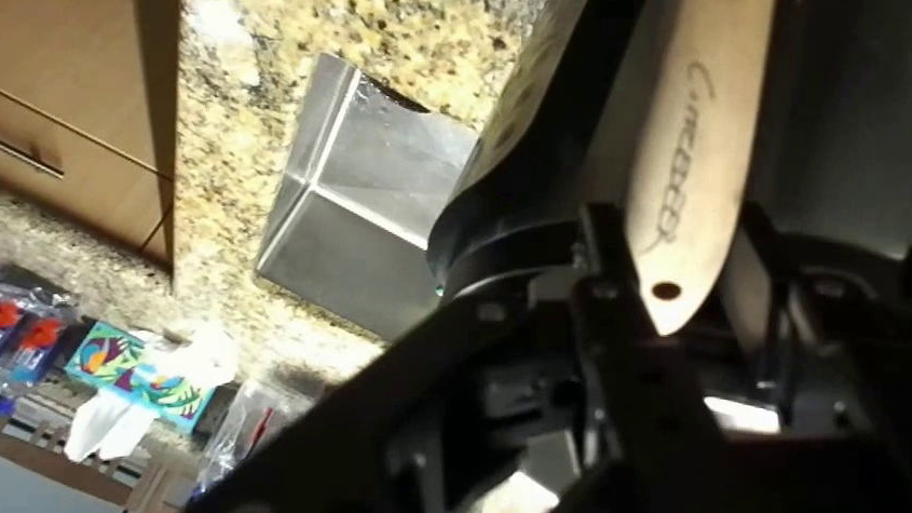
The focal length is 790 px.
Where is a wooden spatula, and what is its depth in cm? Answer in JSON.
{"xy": [690, 167], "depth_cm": 14.6}
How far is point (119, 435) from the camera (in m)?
1.323
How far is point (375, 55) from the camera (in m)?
0.484
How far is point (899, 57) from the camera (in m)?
0.220
